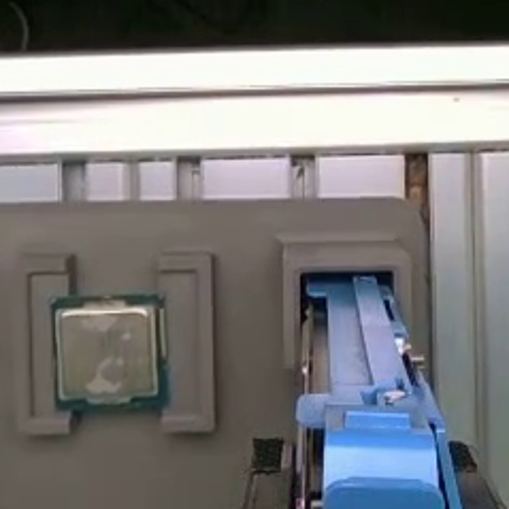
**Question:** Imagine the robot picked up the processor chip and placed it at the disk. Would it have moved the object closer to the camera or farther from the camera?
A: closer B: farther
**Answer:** A

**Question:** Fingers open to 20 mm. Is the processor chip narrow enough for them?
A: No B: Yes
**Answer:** A

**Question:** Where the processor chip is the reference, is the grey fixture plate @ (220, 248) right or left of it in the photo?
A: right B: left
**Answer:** A

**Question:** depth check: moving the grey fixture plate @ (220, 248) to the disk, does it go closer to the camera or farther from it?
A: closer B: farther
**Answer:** A

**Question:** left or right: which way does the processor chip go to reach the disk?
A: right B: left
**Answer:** A

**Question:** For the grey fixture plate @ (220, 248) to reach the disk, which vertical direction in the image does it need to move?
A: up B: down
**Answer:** B

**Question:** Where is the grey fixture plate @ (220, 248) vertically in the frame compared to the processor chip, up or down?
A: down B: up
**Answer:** B

